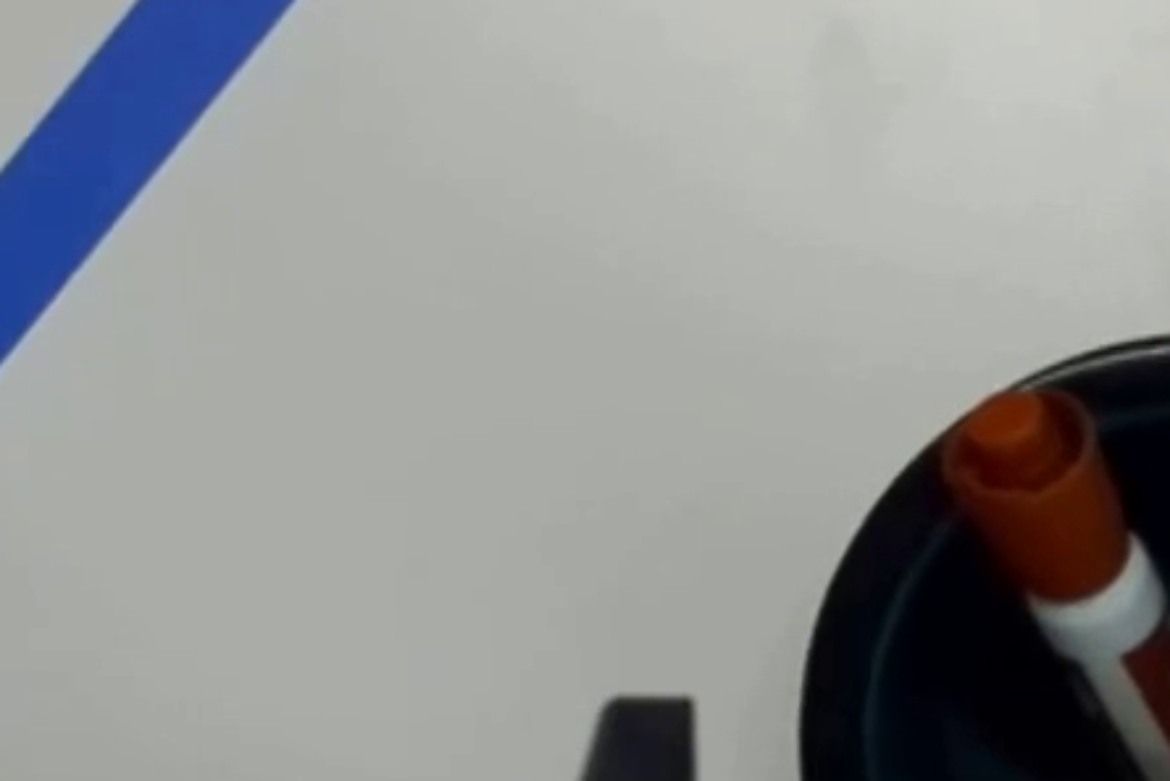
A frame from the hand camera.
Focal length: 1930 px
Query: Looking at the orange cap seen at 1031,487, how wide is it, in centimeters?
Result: 1.7 cm.
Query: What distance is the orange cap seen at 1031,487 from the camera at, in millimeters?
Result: 227 mm.
